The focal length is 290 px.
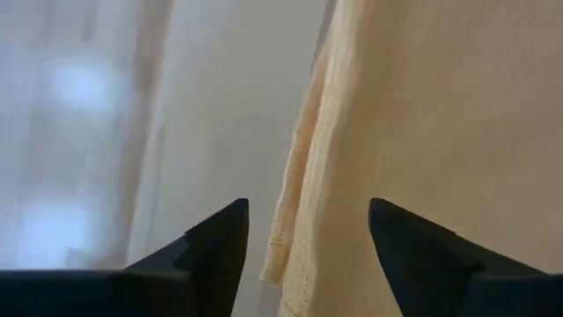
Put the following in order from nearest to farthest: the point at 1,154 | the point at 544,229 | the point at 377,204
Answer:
the point at 377,204
the point at 544,229
the point at 1,154

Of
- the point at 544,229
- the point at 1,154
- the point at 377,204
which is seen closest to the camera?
the point at 377,204

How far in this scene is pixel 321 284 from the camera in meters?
0.16

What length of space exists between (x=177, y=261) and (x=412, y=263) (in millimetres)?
60

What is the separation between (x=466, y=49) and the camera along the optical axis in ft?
0.47

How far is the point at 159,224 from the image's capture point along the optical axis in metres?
0.18

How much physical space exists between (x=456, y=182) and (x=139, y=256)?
196 mm

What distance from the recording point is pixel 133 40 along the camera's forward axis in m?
0.18

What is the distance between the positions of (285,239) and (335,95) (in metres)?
0.09

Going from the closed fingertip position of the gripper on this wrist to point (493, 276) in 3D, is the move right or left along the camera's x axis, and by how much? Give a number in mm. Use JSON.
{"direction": "right", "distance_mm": 30}

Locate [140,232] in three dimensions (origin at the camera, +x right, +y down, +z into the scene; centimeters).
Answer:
(-9.4, 4.7, 18.5)

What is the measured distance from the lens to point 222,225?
7.9 centimetres

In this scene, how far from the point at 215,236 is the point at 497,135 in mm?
148

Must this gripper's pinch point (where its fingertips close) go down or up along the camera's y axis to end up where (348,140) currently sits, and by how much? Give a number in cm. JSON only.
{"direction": "up", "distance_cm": 3.0}

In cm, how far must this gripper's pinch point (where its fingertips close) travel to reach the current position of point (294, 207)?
5.2

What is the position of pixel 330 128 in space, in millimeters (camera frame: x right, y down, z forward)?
(25, -18, 151)

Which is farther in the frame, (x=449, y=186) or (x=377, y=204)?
(x=449, y=186)

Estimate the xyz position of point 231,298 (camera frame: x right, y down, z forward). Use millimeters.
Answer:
(-15, 41, 84)

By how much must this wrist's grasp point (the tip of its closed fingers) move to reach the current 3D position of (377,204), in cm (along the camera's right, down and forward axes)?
(2.3, -0.4, -0.9)

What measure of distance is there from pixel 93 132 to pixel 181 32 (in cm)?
8.9

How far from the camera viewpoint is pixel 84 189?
191 millimetres

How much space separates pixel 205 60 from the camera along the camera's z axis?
0.17 metres

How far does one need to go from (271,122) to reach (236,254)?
93 millimetres

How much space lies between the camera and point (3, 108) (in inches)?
7.95

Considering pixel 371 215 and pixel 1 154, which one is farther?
pixel 1 154

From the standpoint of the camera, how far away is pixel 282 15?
0.525ft
